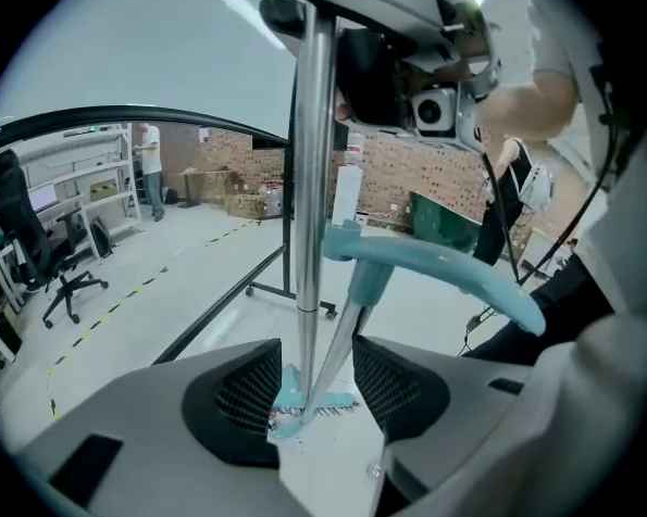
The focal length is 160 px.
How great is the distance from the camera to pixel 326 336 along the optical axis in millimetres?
788

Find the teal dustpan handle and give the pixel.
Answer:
(435, 267)

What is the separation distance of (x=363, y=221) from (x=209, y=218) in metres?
2.381

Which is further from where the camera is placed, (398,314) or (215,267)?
(215,267)

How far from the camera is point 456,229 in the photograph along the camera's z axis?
179.2cm

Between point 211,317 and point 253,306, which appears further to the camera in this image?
point 253,306

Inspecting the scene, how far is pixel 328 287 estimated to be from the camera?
1.136m

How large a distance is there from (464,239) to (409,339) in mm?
1938

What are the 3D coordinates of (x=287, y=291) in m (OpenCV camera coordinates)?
(-0.198, 0.184, 0.881)

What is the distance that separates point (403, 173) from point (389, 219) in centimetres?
76.5

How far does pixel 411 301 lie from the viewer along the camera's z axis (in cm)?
108.3

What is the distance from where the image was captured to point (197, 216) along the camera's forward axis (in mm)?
2243

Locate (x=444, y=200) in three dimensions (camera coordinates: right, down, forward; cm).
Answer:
(190.4, -91.9, 218.1)

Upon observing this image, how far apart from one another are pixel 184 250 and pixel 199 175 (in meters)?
2.725

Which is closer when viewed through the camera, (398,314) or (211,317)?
(211,317)

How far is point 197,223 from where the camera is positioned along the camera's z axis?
1.989 m

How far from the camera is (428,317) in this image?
37.32 inches

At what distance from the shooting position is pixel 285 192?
0.633 m
